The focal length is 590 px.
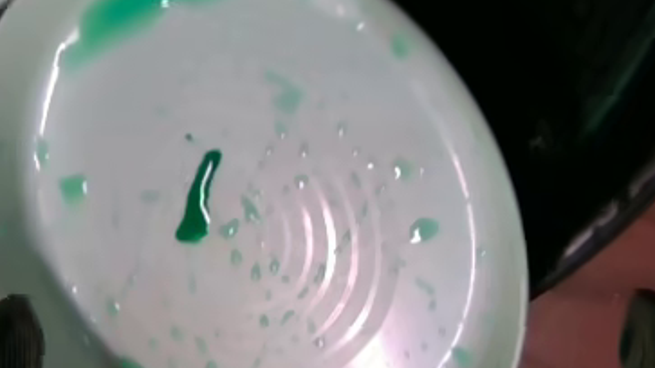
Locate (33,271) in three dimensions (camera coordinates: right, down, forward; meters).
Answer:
(-0.110, 0.032, 0.220)

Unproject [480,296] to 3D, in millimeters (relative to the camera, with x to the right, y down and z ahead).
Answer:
(41, 30, 160)

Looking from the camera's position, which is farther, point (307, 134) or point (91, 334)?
point (91, 334)

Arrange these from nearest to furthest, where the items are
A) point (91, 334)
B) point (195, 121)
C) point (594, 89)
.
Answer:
point (594, 89), point (195, 121), point (91, 334)

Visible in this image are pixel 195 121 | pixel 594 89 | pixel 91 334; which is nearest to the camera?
pixel 594 89

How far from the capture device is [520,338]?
142 mm

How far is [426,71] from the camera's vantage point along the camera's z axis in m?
0.141

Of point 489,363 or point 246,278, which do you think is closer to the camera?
point 489,363

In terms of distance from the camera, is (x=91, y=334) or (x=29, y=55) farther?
(x=91, y=334)

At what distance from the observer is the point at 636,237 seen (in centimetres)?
16.7

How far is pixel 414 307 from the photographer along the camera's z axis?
17.3 centimetres

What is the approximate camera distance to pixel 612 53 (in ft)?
0.469

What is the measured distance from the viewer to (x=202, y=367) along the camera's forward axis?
0.694 ft

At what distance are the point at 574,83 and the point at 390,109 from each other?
48mm

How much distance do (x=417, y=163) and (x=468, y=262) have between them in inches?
1.18

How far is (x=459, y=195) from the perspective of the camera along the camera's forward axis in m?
0.156

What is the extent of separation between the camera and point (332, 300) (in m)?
0.183

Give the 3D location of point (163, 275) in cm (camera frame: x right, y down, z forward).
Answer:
(-5.7, 3.1, 20.5)

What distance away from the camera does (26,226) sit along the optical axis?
218mm

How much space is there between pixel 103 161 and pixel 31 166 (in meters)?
0.033

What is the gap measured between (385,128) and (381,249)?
0.036 meters

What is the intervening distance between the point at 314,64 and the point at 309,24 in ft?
0.036
